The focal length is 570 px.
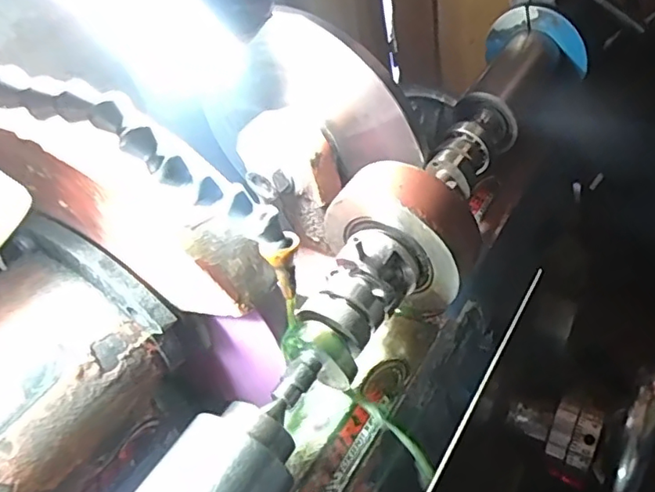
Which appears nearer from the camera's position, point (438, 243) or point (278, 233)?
point (278, 233)

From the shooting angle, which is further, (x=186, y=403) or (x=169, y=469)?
(x=186, y=403)

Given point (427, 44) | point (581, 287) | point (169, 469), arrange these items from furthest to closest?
point (427, 44), point (581, 287), point (169, 469)

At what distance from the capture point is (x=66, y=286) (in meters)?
0.28

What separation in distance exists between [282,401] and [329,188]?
0.540 feet

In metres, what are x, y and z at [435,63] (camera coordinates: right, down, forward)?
(0.285, -0.479, 1.470)

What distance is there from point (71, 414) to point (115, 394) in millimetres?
20

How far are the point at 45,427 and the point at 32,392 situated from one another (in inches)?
0.64

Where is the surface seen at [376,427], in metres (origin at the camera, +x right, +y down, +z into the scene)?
(0.025, 0.087, 0.276)

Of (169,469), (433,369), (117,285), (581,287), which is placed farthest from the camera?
(581,287)

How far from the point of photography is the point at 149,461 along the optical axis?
0.32m

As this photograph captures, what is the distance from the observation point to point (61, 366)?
26.1 centimetres

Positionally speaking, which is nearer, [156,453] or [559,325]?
[156,453]

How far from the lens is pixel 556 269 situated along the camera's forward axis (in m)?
0.78

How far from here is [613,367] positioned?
737 millimetres

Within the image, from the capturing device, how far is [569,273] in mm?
778

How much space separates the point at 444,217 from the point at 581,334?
0.59 m

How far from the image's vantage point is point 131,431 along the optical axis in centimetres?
30.1

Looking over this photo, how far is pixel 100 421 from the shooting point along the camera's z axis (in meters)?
0.28

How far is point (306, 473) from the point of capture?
276 mm

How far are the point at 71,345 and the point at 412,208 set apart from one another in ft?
0.53

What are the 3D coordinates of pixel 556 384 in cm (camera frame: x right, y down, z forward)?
(31.8, 19.2, 76.5)

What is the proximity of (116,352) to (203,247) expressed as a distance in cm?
7.8
